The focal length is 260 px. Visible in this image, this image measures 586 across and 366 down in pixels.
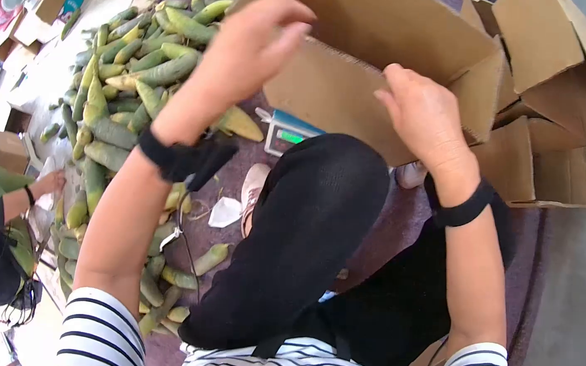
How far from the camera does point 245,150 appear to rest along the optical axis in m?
0.706

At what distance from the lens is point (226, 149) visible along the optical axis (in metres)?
0.264

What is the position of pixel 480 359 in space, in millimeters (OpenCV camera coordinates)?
(193, 178, 161)

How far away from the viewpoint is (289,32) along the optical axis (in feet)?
0.651

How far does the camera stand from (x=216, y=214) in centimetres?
69.2

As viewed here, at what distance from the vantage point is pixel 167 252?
660mm

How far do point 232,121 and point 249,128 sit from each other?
0.164ft

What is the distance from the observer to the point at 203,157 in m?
0.254

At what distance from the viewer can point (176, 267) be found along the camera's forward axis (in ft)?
2.147

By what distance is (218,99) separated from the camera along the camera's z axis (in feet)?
0.622

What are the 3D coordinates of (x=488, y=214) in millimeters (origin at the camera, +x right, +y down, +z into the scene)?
(196, 28, 202)

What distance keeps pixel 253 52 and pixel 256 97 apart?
0.540m

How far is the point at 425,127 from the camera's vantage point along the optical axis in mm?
217

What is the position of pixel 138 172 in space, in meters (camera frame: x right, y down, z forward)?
(-0.132, -0.011, 0.190)

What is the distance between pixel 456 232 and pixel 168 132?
28.4 centimetres
